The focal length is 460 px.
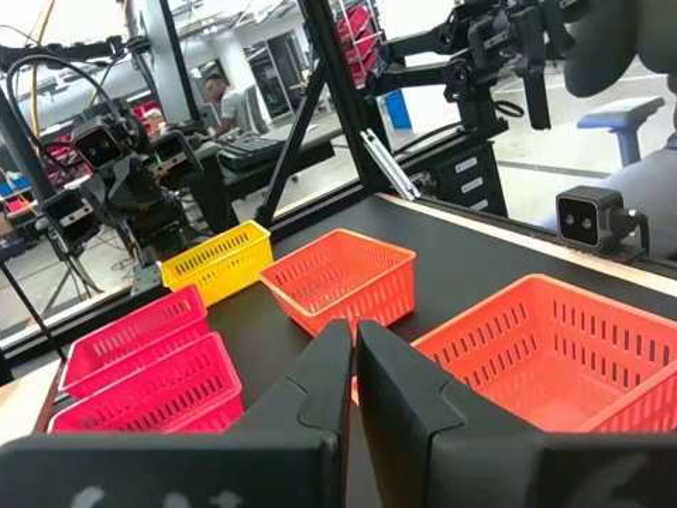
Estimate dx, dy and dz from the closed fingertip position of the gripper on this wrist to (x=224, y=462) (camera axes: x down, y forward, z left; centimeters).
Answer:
(-0.4, -7.5, 1.2)

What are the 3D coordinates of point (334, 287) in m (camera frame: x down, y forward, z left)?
(0.044, 0.614, 0.006)

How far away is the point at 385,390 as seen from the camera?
0.077 meters

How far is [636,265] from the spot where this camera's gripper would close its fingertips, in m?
0.437

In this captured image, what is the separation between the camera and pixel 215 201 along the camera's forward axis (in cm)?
112.1

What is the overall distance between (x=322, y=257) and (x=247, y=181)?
66.6 cm

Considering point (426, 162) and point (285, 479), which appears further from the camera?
point (426, 162)

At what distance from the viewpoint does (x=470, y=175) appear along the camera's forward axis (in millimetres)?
897

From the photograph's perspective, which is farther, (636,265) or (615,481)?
(636,265)

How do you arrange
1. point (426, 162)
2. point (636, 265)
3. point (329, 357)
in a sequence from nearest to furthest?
point (329, 357), point (636, 265), point (426, 162)

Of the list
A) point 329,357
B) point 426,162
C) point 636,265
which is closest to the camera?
point 329,357

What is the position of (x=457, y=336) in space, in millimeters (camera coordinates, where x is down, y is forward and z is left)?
(59, 330, -84)

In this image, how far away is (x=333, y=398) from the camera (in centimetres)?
6.6

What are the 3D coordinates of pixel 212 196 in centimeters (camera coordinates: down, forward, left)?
(-14.1, 111.5, 31.3)

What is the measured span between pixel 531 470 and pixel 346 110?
806mm

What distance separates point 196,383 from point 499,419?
420mm

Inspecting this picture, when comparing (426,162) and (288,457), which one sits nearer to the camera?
(288,457)

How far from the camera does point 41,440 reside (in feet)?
0.110

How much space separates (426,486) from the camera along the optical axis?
0.198ft

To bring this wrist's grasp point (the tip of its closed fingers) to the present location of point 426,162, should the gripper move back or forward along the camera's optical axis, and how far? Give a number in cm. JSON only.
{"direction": "forward", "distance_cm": 73.9}

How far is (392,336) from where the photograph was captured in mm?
93

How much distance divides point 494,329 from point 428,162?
1.820 feet

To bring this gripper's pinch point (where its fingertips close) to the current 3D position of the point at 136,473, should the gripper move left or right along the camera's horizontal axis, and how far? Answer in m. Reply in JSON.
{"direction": "left", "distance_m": 0.019}

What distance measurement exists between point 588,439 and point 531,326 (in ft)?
1.150

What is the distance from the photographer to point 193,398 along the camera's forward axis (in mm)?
438

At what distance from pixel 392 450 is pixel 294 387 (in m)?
0.020

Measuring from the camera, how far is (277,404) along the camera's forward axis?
0.065 metres
